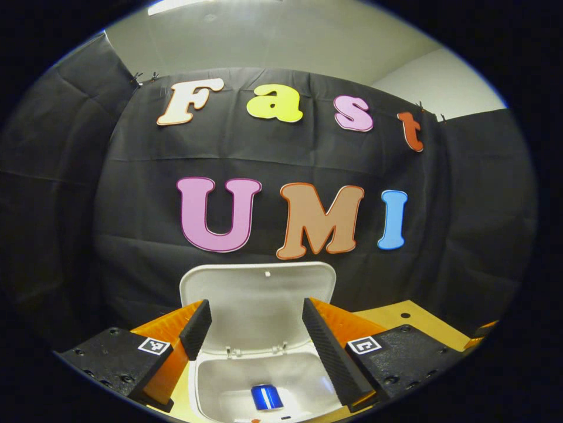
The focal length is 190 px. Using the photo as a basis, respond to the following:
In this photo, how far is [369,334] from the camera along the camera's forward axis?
0.076 meters

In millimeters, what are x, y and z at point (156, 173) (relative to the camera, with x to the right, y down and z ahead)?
(-468, -170, 577)

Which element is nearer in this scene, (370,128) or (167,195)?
(167,195)

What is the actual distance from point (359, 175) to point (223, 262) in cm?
63.1

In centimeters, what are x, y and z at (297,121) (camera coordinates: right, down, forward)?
(7.0, -39.3, 64.4)

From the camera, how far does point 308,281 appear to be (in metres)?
0.195

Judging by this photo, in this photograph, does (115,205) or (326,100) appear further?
(326,100)

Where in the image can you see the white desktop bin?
(219, 384)

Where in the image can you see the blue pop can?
[266, 397]

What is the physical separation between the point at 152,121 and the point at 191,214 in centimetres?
50.6

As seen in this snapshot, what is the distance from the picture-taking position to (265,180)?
628 mm

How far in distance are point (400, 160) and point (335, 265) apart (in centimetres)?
58.4

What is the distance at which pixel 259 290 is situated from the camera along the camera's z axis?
18.0cm

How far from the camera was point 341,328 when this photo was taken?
0.090 metres

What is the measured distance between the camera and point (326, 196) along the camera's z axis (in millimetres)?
656

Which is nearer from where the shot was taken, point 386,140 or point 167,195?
point 167,195

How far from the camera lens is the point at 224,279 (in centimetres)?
16.6

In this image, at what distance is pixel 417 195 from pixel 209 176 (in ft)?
2.833

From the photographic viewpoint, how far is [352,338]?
7.6 centimetres
